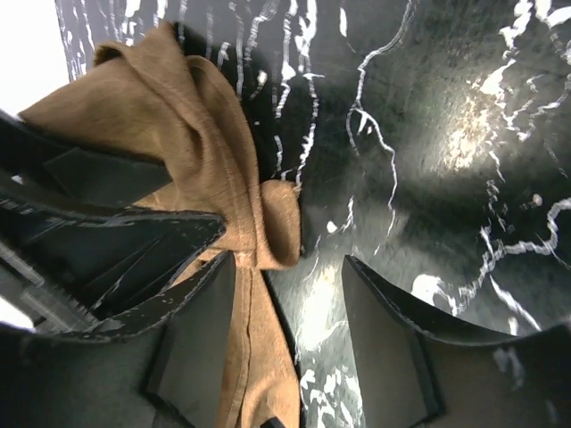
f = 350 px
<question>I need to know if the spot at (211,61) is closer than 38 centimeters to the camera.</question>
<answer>yes</answer>
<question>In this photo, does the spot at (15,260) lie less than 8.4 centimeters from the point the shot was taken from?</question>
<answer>no</answer>
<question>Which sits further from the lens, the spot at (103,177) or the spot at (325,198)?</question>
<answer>the spot at (103,177)</answer>
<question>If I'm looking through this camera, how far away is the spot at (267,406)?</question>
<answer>about 29.0 centimeters</answer>
